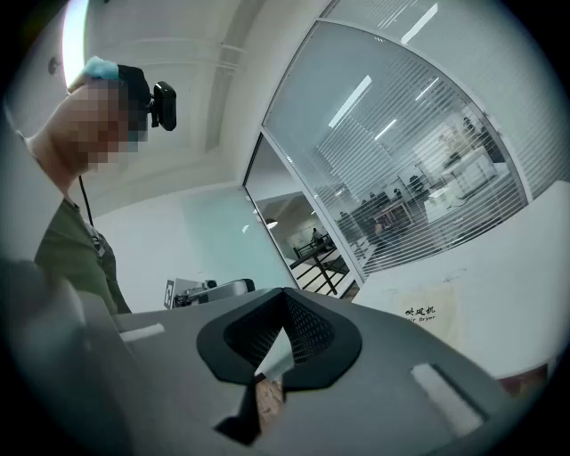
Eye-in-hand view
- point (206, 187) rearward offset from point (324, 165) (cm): 83.1
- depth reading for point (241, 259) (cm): 146.8
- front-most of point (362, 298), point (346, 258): point (362, 298)
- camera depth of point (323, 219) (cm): 96.5
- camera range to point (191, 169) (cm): 171.1
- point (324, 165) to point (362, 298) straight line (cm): 82.8
